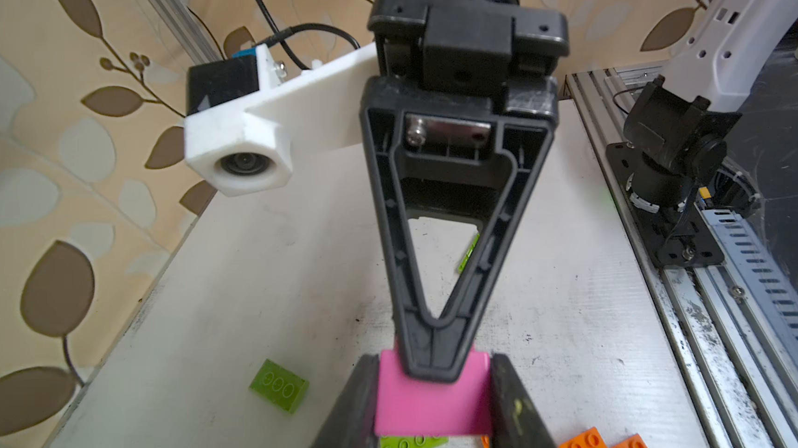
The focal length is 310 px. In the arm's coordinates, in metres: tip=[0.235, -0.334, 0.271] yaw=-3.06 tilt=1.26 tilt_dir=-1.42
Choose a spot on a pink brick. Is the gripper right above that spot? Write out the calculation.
Pink brick: pixel (432, 405)
Going straight down, the gripper lands at: (434, 371)
Offset right in the image ≈ 0.001 m
Offset up in the image ≈ -0.010 m
Image right, in the arm's axes = (cos(yaw), sin(yaw)) = (cos(-3.06), sin(-3.06)) = (-0.997, -0.082)
Image up, in the arm's axes = (-sin(yaw), cos(yaw)) = (0.082, -0.997)
Move = offset right · image right + offset up · image up = 0.001 · (-0.997, -0.082) + (-0.010) · (0.082, -0.997) = (-0.002, 0.010) m
Goal = tip + move = (0.235, -0.334) + (-0.002, 0.010) = (0.233, -0.324) m
Length of the move = √((-0.002)² + 0.010²) = 0.010 m
Lined up (within 0.02 m)? 0.010 < 0.02, so yes
